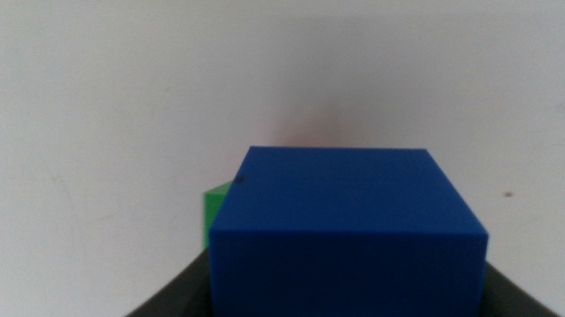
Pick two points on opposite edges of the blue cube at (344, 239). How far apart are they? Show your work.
Actual size ≈ 5.7 cm
Opposite edges: (210, 239), (487, 239)
Size in pixels = 487 - 210 = 277 px
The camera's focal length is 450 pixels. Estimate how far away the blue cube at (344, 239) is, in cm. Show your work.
Depth = focal length × actual size / size in pixels = 450 × 5.7 / 277 = 9.3 cm
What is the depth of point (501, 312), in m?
0.082
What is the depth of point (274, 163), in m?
0.192
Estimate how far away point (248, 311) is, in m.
0.091
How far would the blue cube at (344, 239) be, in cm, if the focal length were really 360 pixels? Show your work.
Depth = focal length × actual size / size in pixels = 360 × 5.7 / 277 = 7.4 cm
